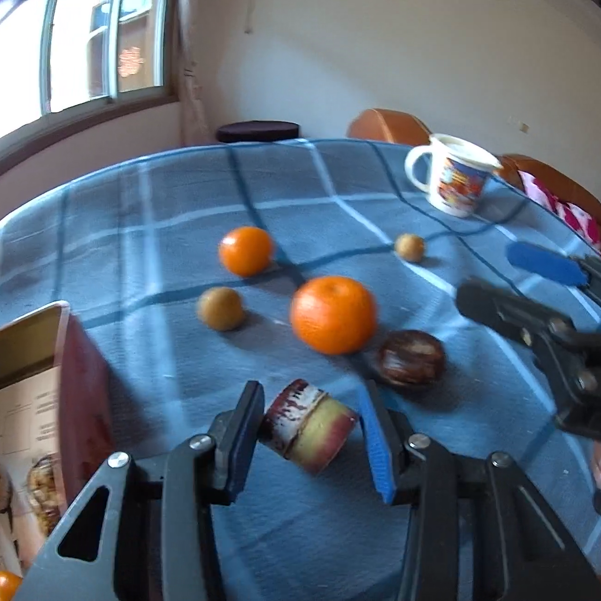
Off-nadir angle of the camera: 46 deg
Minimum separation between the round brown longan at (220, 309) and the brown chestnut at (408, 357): 8.1 cm
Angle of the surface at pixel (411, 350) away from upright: 77 deg
